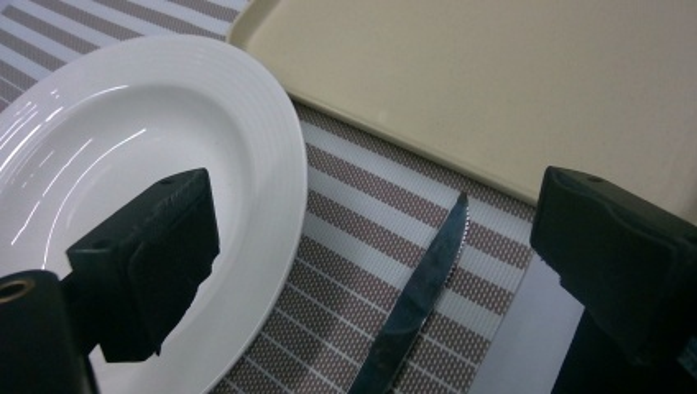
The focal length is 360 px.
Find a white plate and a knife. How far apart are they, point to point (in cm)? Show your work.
White plate: at (156, 156), depth ≈ 21.0 cm
Knife: at (415, 304), depth ≈ 15.7 cm
Offset across the image ≈ 15.9 cm
Depth offset = 21.0 - 15.7 = 5.3 cm
Distance = √(offset across the image² + depth offset²) = √(15.9² + 5.3²) = 16.8 cm
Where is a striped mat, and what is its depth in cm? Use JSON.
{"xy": [346, 271], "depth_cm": 17.0}
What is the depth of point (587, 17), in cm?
19.6
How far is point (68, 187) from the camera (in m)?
0.202
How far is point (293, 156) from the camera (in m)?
0.163
